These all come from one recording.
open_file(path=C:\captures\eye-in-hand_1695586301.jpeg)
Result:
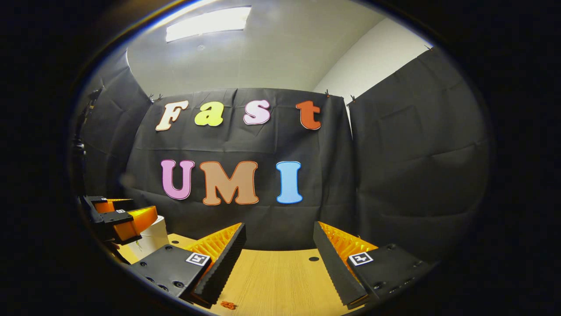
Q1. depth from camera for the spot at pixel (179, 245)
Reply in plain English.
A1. The camera sees the spot at pixel (179, 245) at a depth of 66.0 cm.

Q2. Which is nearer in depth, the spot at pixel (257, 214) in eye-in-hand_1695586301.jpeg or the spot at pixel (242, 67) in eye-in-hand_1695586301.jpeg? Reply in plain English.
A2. Checking the spot at pixel (257, 214) in eye-in-hand_1695586301.jpeg against the spot at pixel (242, 67) in eye-in-hand_1695586301.jpeg, the one with less depth is the spot at pixel (257, 214) in eye-in-hand_1695586301.jpeg.

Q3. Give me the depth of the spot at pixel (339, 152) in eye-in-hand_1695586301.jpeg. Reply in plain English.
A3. The camera is separated from the spot at pixel (339, 152) in eye-in-hand_1695586301.jpeg by 92.7 cm.

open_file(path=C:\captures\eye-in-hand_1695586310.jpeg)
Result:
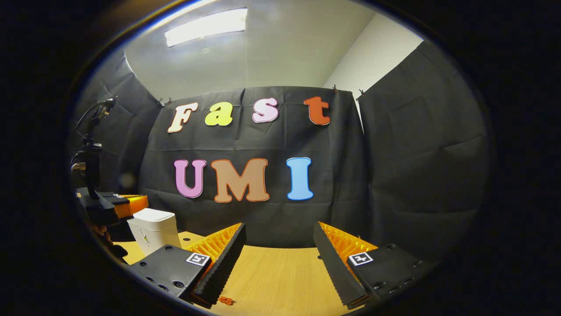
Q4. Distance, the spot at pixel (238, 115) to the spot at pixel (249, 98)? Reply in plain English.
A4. distance from the spot at pixel (238, 115) to the spot at pixel (249, 98) is roughly 22.3 cm

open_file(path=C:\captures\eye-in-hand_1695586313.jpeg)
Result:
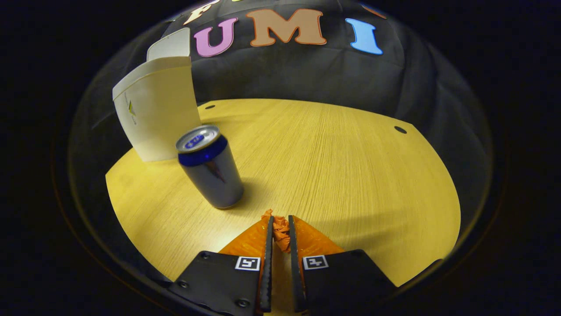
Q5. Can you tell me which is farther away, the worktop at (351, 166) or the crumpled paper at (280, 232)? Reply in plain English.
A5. Comparing the crumpled paper at (280, 232) and the worktop at (351, 166), the more distant object is the worktop.

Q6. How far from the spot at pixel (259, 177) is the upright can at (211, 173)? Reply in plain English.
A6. Going straight from the upright can at (211, 173) to the spot at pixel (259, 177) covers 10.2 cm.

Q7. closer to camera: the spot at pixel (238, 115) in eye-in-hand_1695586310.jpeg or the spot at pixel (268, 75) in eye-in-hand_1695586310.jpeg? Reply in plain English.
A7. In the comparison between the spot at pixel (238, 115) in eye-in-hand_1695586310.jpeg and the spot at pixel (268, 75) in eye-in-hand_1695586310.jpeg, the closer to the camera is the spot at pixel (238, 115) in eye-in-hand_1695586310.jpeg.

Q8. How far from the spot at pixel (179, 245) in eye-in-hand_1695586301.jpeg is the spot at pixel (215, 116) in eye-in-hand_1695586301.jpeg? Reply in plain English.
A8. Measured point to point, the spot at pixel (215, 116) in eye-in-hand_1695586301.jpeg and the spot at pixel (179, 245) in eye-in-hand_1695586301.jpeg are 109.0 cm apart.

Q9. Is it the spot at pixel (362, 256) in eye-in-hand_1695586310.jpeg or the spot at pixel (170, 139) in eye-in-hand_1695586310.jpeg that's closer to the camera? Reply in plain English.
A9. Of the spot at pixel (362, 256) in eye-in-hand_1695586310.jpeg and the spot at pixel (170, 139) in eye-in-hand_1695586310.jpeg, the one in front from the camera's view is the spot at pixel (362, 256) in eye-in-hand_1695586310.jpeg.

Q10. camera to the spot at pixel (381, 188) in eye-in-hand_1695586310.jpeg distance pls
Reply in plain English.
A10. The distance between the lens and the spot at pixel (381, 188) in eye-in-hand_1695586310.jpeg is 72.5 cm.

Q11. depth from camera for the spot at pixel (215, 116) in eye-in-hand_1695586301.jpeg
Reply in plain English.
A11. The depth of the spot at pixel (215, 116) in eye-in-hand_1695586301.jpeg is 97.1 cm.

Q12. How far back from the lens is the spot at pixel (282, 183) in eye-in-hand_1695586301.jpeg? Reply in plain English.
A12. The camera is separated from the spot at pixel (282, 183) in eye-in-hand_1695586301.jpeg by 87.9 cm.

